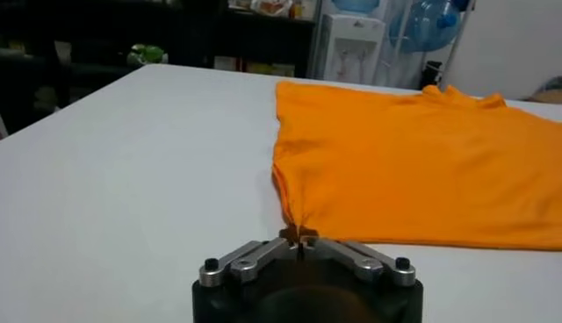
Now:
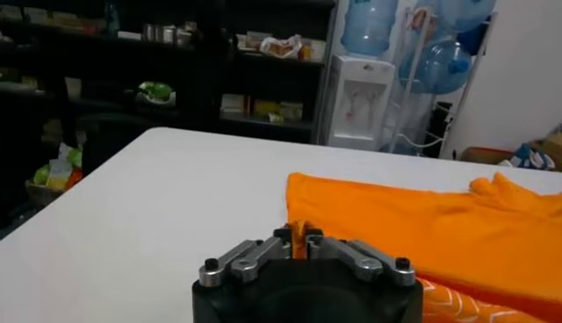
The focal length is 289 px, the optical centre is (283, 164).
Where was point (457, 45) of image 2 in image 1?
[447, 0]
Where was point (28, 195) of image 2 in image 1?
hidden
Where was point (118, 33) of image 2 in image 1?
out of view
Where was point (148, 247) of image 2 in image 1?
[156, 135]
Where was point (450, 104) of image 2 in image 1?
[440, 63]
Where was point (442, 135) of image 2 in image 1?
hidden
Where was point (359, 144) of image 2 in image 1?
hidden
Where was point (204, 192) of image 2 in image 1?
[201, 105]
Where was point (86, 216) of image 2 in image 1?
[99, 117]
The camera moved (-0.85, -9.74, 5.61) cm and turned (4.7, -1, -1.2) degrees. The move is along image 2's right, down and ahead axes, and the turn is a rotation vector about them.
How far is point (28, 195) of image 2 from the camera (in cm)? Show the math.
Match in image 1: hidden, so can't triangulate
Depth ≈ 138.9 cm
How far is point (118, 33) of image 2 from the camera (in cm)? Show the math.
Match in image 1: out of view, so can't triangulate
Depth ≈ 158.7 cm
